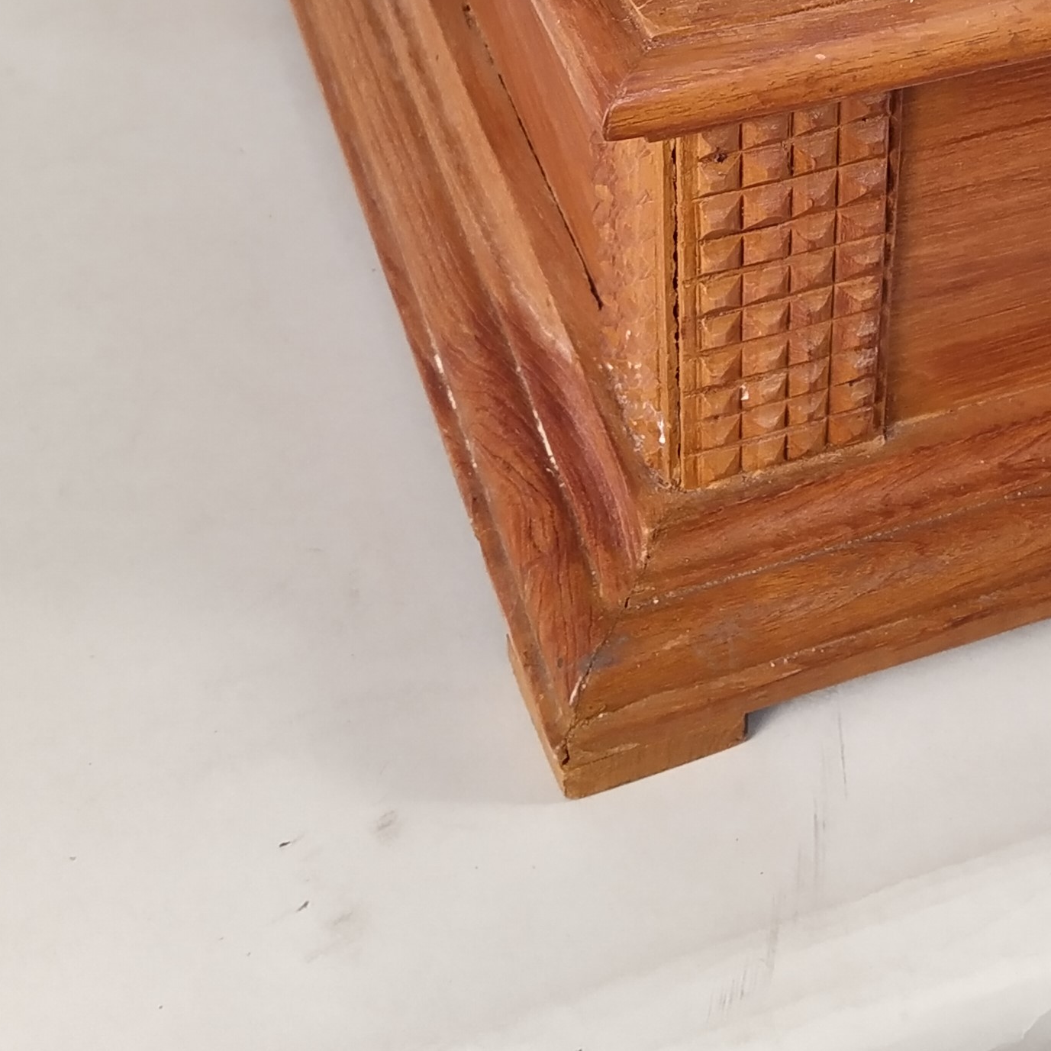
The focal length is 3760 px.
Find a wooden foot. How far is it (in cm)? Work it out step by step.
Location: (640, 749)
Opposite edges: (555, 768), (744, 725)
Apparent span = sqrt((744 - 555)^2 + (768 - 725)^2) = 194 px
True span: about 4.4 cm
Distance = focal length * true span / apparent span = 3760 * 4.4 / 194 = 85.3 cm
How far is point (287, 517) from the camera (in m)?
0.923
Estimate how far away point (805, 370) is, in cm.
85.0
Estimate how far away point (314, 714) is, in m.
0.870
